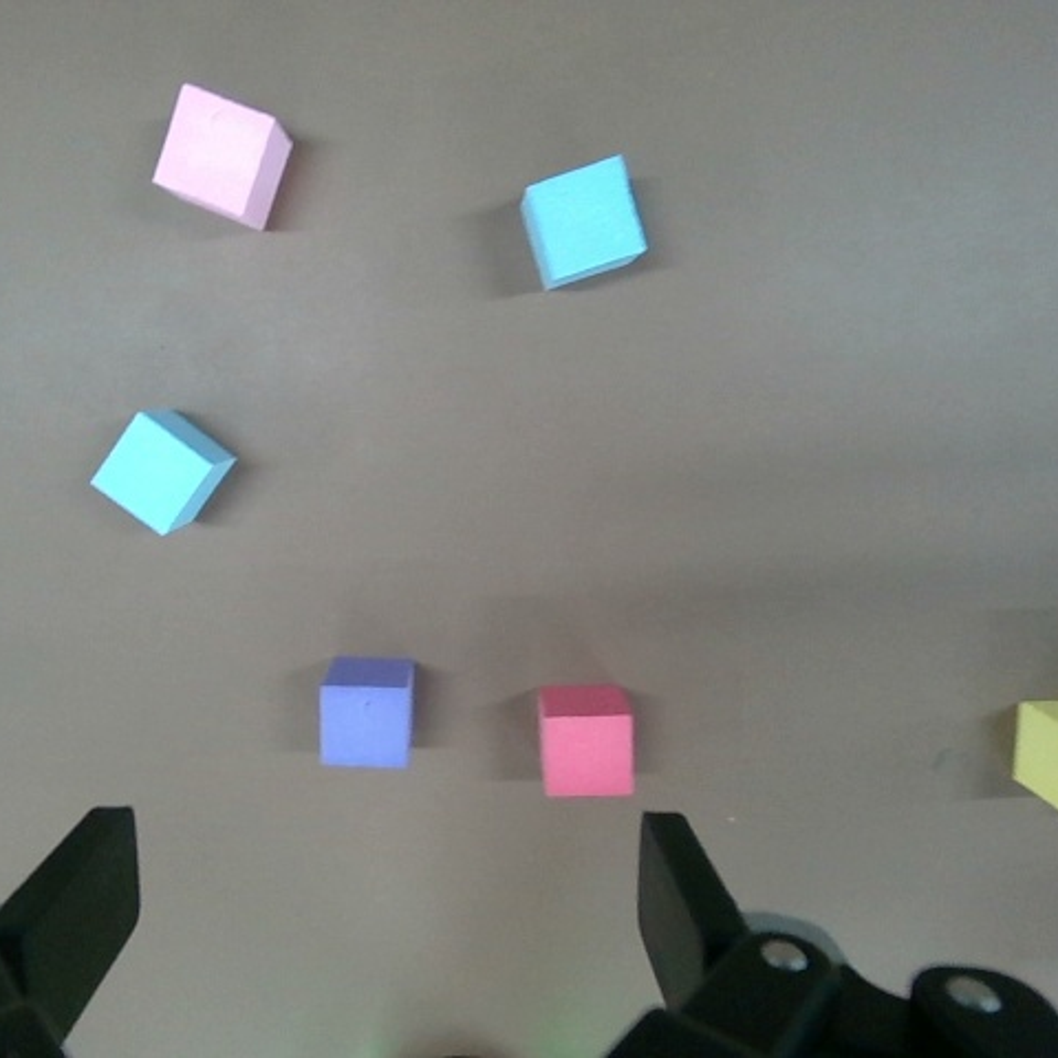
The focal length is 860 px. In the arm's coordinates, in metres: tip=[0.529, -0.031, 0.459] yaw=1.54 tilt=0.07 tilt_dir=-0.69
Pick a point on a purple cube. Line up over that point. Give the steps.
Purple cube: pixel (369, 693)
Spot straight below the gripper: (453, 534)
Offset right in the picture ≈ -0.058 m
Offset up in the picture ≈ -0.102 m
Picture right, in the arm's axes = (cos(yaw), sin(yaw)) = (cos(1.54), sin(1.54)) = (0.031, 1.000)
Picture up, in the arm's axes = (-sin(yaw), cos(yaw)) = (-1.000, 0.031)
Move = offset right * picture right + offset up * picture up = -0.058 * (0.031, 1.000) + (-0.102) * (-1.000, 0.031) = (0.100, -0.061) m
Goal = tip + move = (0.529, -0.031) + (0.100, -0.061) = (0.629, -0.092) m
Distance to move = sqrt(0.100^2 + (-0.061)^2) = 0.117 m
Lined up already (within 0.02 m)? 0.117 >= 0.02, so no
